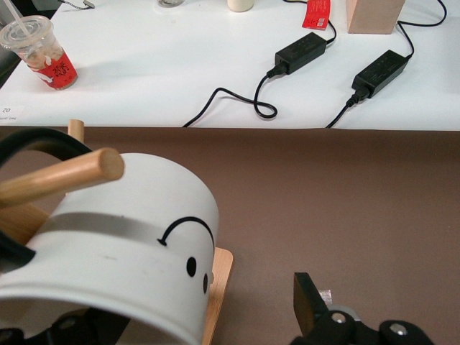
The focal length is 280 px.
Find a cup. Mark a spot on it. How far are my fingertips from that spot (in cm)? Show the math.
Where the fingertips would meet: pixel (214, 280), depth ≈ 16.4 cm
Cup: pixel (37, 46), depth ≈ 53.4 cm
Ahead = object depth − fingertip depth = 53.4 − 16.4 = 37.0 cm
Right of the fingertips ≈ -36.6 cm
Down from the fingertips ≈ -31.2 cm
Total distance = √(ahead² + right² + down²) = √(37.0² + (-36.6)² + (-31.2)²) = 60.7 cm
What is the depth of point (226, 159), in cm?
47.6
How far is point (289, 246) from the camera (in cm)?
39.3
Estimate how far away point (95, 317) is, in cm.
11.5
